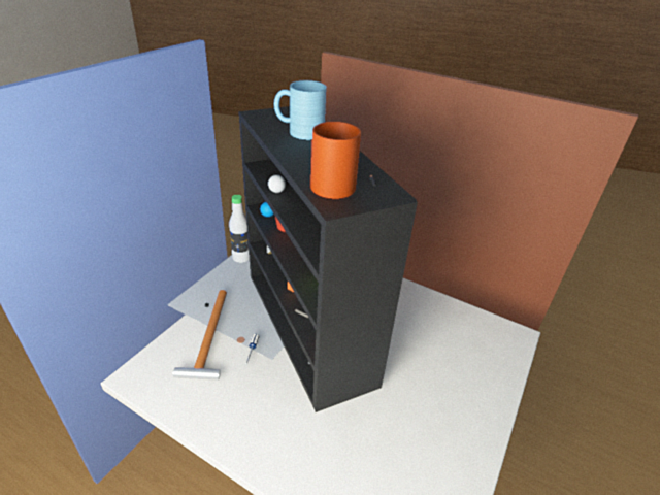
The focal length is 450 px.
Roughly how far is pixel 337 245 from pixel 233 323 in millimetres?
609

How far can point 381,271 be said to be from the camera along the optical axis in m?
0.872

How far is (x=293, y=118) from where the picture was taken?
988 millimetres

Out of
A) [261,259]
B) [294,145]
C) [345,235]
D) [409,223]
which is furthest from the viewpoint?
[261,259]

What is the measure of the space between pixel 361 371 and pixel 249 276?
1.806ft

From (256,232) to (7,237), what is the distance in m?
0.614

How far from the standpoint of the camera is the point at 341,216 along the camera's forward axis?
2.480 ft

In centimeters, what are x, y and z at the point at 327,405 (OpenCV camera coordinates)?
(-0.6, 37.3, 106.5)

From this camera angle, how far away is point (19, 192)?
3.589 feet

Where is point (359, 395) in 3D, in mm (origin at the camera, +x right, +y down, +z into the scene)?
(72, 360, 1100)

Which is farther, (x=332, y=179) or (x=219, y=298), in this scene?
(x=219, y=298)

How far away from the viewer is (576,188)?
4.153ft

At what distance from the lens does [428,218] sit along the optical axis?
5.133 ft

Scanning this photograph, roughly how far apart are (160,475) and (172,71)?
58.22 inches

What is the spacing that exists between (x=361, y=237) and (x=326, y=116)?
0.895 meters

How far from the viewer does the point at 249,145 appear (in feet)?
3.810

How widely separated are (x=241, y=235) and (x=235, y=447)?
65.7cm

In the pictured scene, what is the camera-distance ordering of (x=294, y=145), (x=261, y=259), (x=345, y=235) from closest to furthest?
(x=345, y=235), (x=294, y=145), (x=261, y=259)

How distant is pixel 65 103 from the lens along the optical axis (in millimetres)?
1118

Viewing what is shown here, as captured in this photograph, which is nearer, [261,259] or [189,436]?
[189,436]

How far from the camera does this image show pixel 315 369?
98.6 centimetres

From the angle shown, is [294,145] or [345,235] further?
[294,145]

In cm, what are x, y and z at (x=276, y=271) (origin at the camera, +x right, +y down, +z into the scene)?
(-14.6, 6.6, 123.8)
